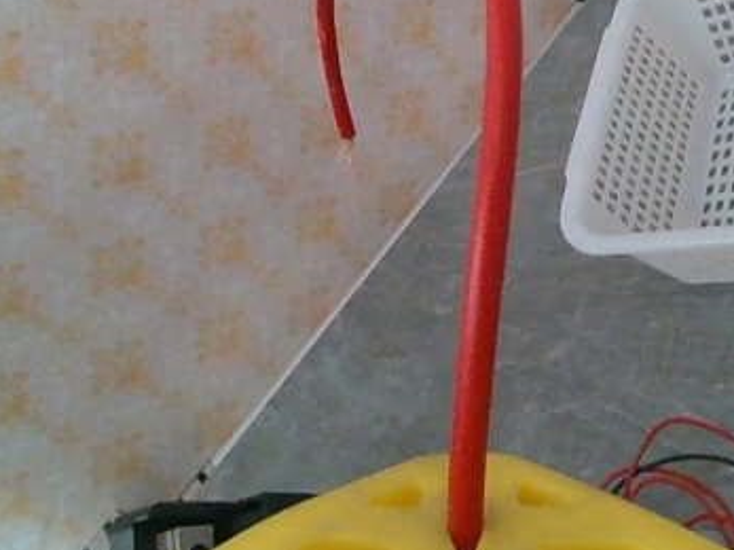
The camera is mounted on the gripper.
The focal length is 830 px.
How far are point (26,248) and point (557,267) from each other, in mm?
Close to 426 millimeters.
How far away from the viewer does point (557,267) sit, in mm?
Close to 633 millimeters.
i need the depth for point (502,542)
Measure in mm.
I'd say 72 millimeters.
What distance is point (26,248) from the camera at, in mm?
Its depth is about 707 millimeters.
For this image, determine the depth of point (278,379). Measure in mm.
Roughly 856 millimeters from the viewpoint.
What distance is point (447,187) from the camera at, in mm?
It's 778 millimeters away.
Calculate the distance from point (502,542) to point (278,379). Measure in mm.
It comes to 794 millimeters.
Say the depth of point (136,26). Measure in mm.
Looks like 687 millimeters.
